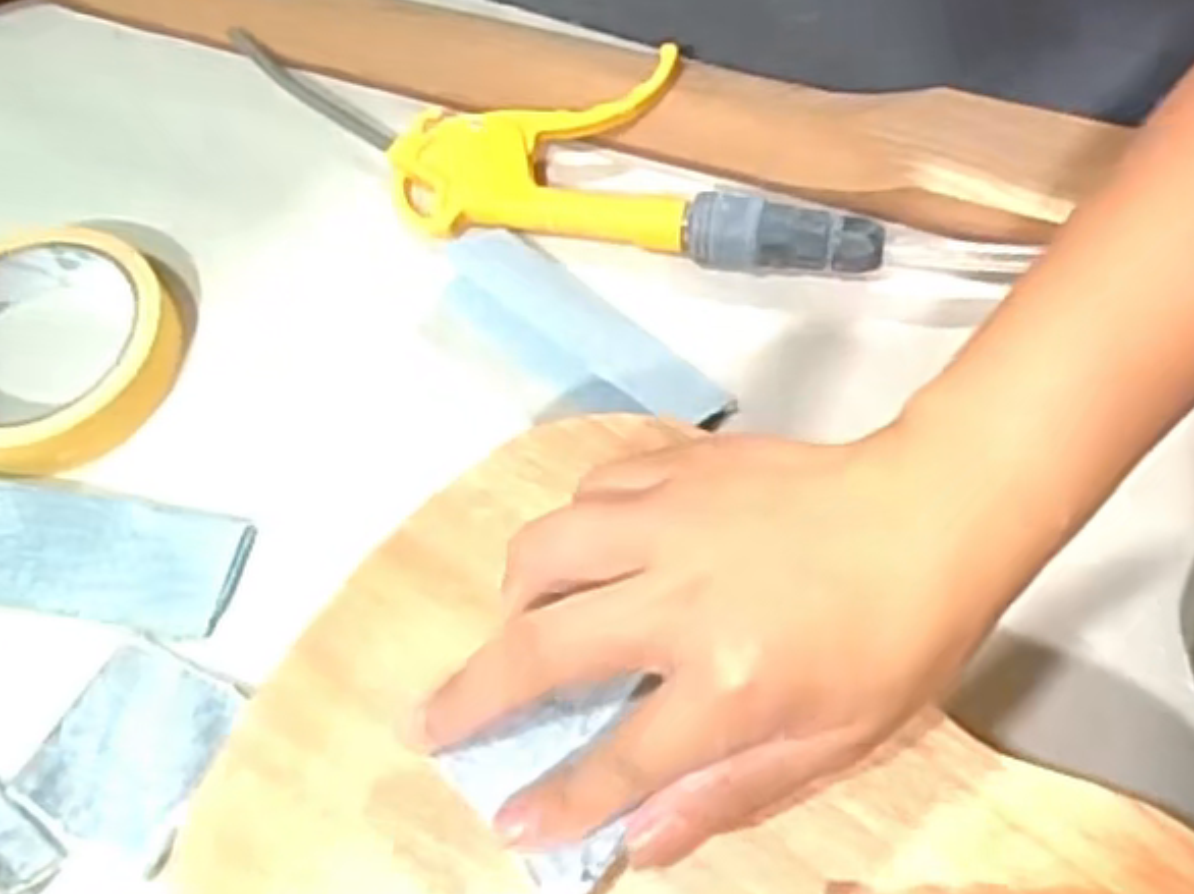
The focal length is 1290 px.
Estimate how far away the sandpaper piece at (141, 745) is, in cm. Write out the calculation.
Opposite edges: (175, 652), (73, 842)
Real span: about 6.7 cm
Apparent span = sqrt((175 - 73)^2 + (842 - 652)^2) = 216 px
Depth = focal length * real span / apparent span = 1290 * 6.7 / 216 = 40.0 cm
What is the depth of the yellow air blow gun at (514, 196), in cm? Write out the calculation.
Opposite edges: (230, 38), (880, 265)
Real span: about 27.8 cm
Apparent span = sqrt((880 - 230)^2 + (265 - 38)^2) = 688 px
Depth = focal length * real span / apparent span = 1290 * 27.8 / 688 = 52.1 cm
